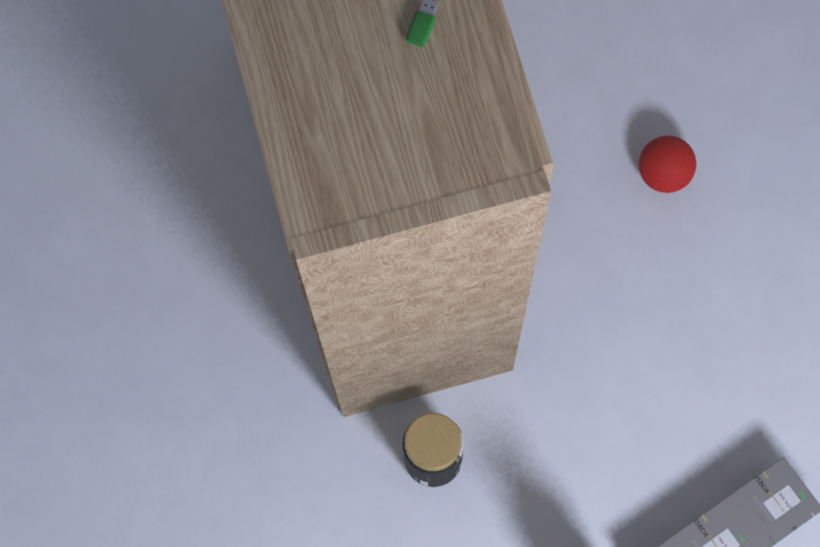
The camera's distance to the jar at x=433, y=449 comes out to 1.8 m.
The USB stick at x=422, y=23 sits 1.3 m from the camera.
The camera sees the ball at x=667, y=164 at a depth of 1.9 m.
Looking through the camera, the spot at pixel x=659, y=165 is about 1.9 m away.
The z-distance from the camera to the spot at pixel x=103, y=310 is 1.9 m.
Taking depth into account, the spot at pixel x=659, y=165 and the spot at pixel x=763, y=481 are 0.4 m apart.
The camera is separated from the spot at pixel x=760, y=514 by 1.8 m.
